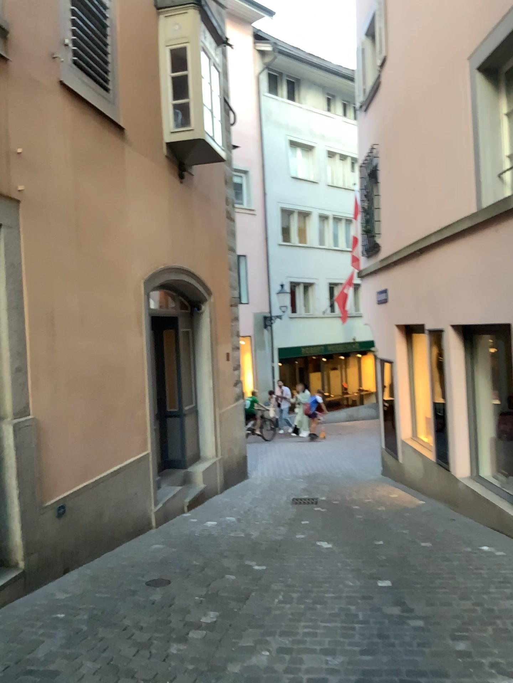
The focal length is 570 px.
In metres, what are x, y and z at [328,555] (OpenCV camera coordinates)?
(0.62, 1.87, 4.84)

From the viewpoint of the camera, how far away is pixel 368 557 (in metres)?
4.74

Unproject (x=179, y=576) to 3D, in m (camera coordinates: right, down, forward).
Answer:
(-0.58, 1.84, 4.34)

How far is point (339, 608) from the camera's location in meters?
3.65

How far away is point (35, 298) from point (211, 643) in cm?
267

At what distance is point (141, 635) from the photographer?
10.8 ft

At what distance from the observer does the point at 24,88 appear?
4.22 meters

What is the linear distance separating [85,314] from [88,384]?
0.61 m

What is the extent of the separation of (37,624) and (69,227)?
2980mm

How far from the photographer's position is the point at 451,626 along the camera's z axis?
3.29 metres

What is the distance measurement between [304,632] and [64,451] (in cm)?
235

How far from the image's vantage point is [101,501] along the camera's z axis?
16.3 ft

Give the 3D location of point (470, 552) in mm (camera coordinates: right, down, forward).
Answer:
(1806, 1837, 4816)

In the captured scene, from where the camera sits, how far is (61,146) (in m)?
4.73

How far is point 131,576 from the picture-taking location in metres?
4.33

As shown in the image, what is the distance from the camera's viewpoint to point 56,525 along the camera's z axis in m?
4.38
